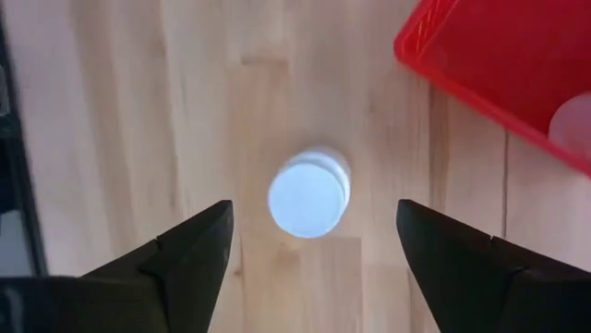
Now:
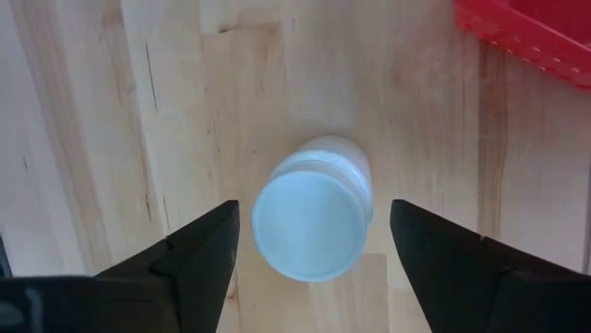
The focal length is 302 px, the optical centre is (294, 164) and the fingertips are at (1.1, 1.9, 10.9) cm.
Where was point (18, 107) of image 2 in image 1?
[69, 113]
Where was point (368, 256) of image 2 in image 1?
[347, 239]
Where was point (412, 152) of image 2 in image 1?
[382, 161]
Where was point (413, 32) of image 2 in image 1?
[383, 74]
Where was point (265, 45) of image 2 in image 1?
[276, 76]
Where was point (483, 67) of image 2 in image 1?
[432, 102]
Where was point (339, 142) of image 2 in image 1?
[328, 150]
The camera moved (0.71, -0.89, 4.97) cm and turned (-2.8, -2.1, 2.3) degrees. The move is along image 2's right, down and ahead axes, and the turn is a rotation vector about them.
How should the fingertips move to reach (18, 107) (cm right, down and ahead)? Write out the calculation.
Match in image 1: (69, 113)
Lens distortion: small
Corrected for the turn = (69, 113) rotated by (2.8, 2.1, -2.3) degrees = (82, 108)
Parallax in x = 82 - 18 = 64 px
Pixels from centre = 82 - 294 = -212 px
Depth = (focal length * move right - pixels from centre * move ahead) / parallax = (302 * 0.71 - (-212) * 4.97) / 64 = (214.42 - (-1053.64)) / 64 = 1268.06 / 64 = 19.8 cm
Right of the camera: about -18.4 cm
Down from the camera: about -3.7 cm
From the fingertips = (right, down, depth) - fingertips = (-18.4, -3.7, 19.8) - (1.1, 1.9, 10.9) = (-19.5, -5.6, 8.9) cm
If I closed now, would that point be between the fingertips? no
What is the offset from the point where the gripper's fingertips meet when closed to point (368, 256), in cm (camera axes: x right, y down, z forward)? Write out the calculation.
Match in image 1: (347, 239)
Lens distortion: small
Corrected for the turn = (347, 239) rotated by (2.8, 2.1, -2.3) degrees = (361, 222)
Parallax in y = 222 - 256 = -34 px
Pixels from centre = 222 - 164 = 58 px
Depth = (focal length * move down - pixels from centre * move ahead) / parallax = (302 * (-0.89) - 58 * 4.97) / (-34) = (-268.78 - 288.26) / (-34) = -557.04 / (-34) = 16.4 cm
Right of the camera = (x - centre x) * depth / focal length = (368 - 294) * 16.4 / 302 = 4.0 cm
Down from the camera = (y - centre y) * depth / focal length = (256 - 164) * 16.4 / 302 = 5.0 cm
From the fingertips = (right, down, depth) - fingertips = (4.0, 5.0, 16.4) - (1.1, 1.9, 10.9) = (2.9, 3.1, 5.5) cm
If I closed now, would that point be between the fingertips? no
